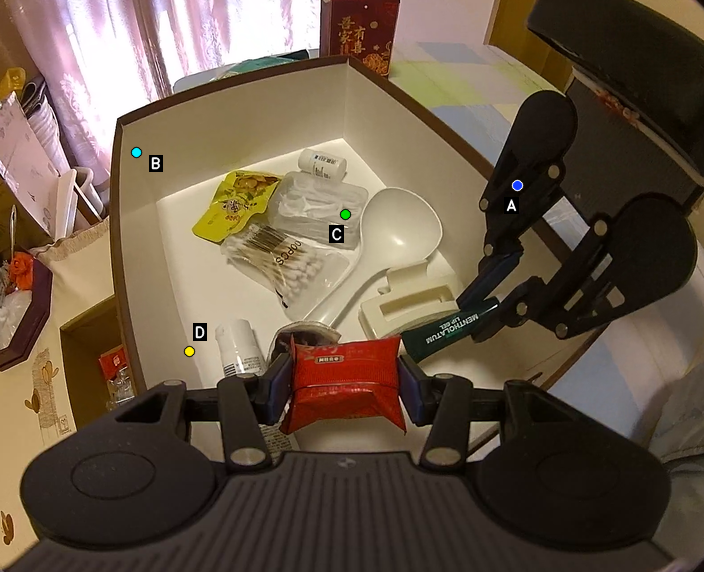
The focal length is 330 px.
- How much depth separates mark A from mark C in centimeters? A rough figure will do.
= 13
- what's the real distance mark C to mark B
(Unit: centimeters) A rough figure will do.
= 21
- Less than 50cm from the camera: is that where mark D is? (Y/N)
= Y
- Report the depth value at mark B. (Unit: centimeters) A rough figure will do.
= 25
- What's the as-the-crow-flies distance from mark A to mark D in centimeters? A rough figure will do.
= 26
